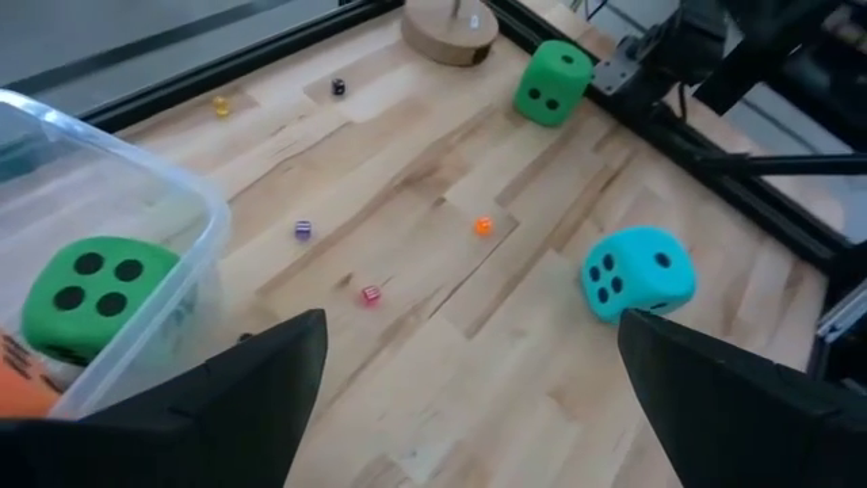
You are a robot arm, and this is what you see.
(1) Does the tiny purple die at x=302, y=225 lie within pixel columns width / 2 to width?
a) no
b) yes
Solution: a
(2) Suppose someone at the camera is told the teal die at x=637, y=270 is rightward of the tiny purple die at x=302, y=225. Were they told the truth?
a) yes
b) no
Solution: a
(3) If someone said the camera shows the teal die at x=637, y=270 on the gripper's right, would you disagree or agree?
a) agree
b) disagree
Solution: a
